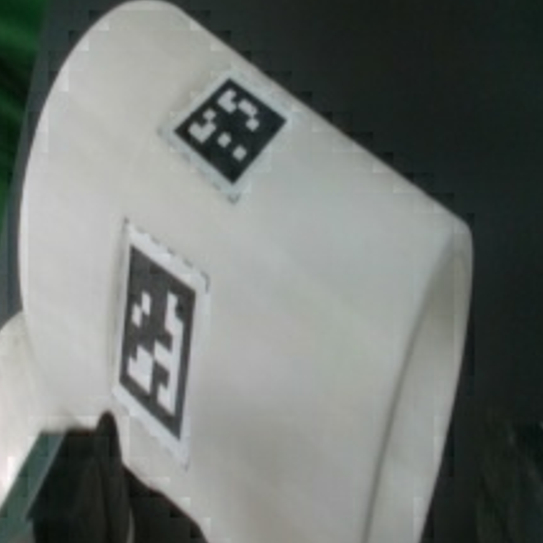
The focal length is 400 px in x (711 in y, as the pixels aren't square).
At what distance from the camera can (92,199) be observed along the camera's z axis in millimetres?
96

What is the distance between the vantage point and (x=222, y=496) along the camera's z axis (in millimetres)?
83

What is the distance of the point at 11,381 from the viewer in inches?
6.85

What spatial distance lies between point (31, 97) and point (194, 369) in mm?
413

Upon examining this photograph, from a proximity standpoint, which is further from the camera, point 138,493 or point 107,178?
point 138,493

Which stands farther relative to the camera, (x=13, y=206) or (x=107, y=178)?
(x=13, y=206)

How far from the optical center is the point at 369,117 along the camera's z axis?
153 millimetres

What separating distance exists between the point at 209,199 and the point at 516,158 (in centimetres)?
9.2

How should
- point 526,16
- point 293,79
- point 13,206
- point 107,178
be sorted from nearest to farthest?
point 107,178, point 526,16, point 293,79, point 13,206

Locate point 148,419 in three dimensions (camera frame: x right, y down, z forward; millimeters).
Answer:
(-28, 19, 91)

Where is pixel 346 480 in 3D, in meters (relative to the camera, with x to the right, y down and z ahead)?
(0.012, 0.019, 0.066)

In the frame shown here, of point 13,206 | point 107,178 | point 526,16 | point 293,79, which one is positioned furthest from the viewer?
point 13,206

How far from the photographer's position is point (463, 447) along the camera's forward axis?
0.113m

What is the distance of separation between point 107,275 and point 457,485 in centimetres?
9.7

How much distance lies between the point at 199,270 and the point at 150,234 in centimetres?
1.3

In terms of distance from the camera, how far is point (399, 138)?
0.471ft

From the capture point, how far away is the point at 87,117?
0.330ft

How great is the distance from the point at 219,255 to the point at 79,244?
0.039m

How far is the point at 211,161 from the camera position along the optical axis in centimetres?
8.8

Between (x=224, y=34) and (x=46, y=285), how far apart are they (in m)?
0.145

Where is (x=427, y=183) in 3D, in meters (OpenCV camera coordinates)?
(0.052, -0.016, 0.134)

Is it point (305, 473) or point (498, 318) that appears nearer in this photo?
point (305, 473)

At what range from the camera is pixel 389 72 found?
0.496 feet
